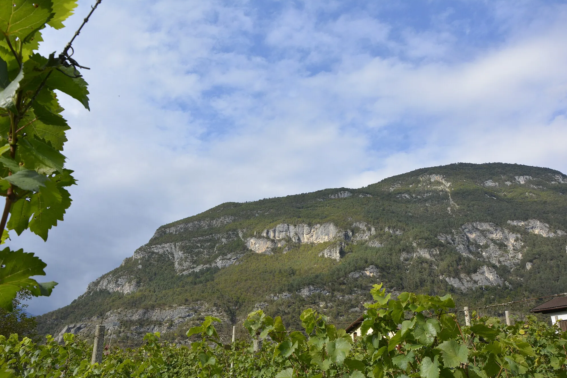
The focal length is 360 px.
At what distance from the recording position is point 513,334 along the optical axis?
2763 mm

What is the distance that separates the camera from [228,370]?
4.24 m

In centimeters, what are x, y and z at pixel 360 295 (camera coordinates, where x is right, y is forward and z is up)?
(1677, 7818, -2328)

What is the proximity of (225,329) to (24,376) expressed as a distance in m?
39.7

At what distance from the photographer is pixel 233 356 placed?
608 centimetres

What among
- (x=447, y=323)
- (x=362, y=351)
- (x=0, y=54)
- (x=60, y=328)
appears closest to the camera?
(x=0, y=54)

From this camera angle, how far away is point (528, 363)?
358 cm

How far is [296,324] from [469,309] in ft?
200

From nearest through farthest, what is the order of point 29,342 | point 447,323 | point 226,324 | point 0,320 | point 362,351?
point 447,323, point 29,342, point 362,351, point 0,320, point 226,324

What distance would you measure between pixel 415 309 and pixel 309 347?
87cm

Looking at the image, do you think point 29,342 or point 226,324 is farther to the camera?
point 226,324

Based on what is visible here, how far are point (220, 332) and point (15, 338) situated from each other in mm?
38537

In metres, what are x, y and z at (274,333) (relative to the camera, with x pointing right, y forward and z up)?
(-0.06, 2.33, -0.94)

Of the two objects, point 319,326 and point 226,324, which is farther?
point 226,324

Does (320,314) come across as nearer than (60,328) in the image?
Yes

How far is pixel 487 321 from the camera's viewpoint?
396cm

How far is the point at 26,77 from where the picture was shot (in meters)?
0.56

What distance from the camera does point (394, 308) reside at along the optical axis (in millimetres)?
1839

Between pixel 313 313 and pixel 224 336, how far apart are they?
9.15ft

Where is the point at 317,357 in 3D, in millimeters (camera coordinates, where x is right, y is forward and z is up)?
(205, 2127, -1005)

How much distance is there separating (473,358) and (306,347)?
1185 mm

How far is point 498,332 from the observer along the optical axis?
5.60 ft

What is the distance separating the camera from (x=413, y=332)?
1.66 meters
